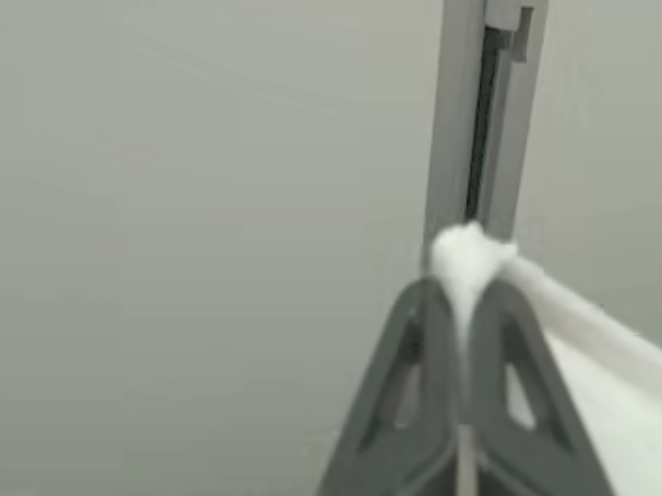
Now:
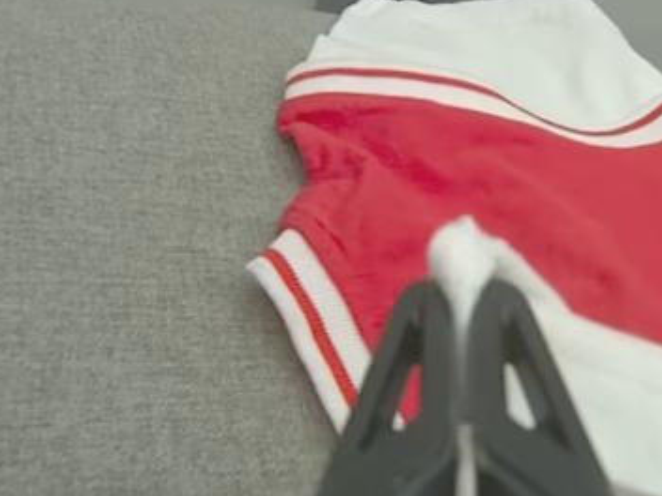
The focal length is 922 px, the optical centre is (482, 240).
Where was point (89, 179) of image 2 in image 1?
out of view
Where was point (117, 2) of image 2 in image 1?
out of view
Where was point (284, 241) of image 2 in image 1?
out of view
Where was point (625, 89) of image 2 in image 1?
out of view
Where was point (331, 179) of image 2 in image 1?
out of view
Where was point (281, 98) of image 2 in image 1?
out of view
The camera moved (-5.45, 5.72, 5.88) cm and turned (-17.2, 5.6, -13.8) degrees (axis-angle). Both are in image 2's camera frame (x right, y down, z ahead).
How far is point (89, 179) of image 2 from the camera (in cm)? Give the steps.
Same point in image 1: out of view, so can't triangulate
Estimated depth ≈ 20.3 cm
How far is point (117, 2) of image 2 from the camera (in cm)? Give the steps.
Same point in image 1: out of view, so can't triangulate
Estimated depth ≈ 26.7 cm
